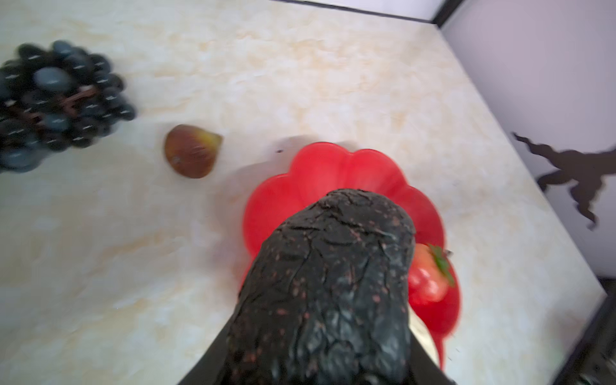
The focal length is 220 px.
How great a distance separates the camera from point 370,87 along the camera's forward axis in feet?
1.335

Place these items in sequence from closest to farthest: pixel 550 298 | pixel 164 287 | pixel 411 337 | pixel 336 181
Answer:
1. pixel 411 337
2. pixel 164 287
3. pixel 336 181
4. pixel 550 298

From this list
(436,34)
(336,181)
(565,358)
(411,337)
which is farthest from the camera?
(436,34)

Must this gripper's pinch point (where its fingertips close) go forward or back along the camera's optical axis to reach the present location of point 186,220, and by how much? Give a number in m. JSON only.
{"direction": "forward", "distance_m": 0.127}

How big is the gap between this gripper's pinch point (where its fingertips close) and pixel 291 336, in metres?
0.048

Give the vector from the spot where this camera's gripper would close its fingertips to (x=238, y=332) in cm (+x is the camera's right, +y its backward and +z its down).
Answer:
(-2.0, 3.7, -1.3)

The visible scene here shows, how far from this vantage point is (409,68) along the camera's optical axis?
48.0 centimetres

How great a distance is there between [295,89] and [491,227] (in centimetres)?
41.2

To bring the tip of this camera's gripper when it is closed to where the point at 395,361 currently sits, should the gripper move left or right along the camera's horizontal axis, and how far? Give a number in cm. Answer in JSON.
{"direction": "right", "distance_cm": 2.0}

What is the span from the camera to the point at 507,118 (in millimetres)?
565

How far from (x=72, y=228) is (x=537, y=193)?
2.534 ft

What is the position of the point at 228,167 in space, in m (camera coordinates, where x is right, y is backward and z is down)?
(-0.098, -0.257, -0.019)

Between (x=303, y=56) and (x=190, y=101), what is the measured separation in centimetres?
20.3

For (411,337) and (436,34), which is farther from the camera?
(436,34)

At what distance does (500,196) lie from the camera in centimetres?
42.8

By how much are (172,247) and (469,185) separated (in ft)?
1.578

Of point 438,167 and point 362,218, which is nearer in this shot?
point 362,218

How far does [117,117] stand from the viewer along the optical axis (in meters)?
0.224

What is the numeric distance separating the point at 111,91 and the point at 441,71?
0.625 metres

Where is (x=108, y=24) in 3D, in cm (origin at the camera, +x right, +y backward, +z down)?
(-25.2, -26.7, -18.6)

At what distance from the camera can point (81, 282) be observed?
179 millimetres

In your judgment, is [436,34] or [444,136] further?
[436,34]

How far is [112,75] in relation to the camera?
21.2cm

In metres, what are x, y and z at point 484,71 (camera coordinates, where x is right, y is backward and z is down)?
(0.476, -0.588, -0.290)

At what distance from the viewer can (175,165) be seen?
0.693ft

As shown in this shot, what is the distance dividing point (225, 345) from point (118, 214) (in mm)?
211

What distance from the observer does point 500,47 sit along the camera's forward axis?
547 mm
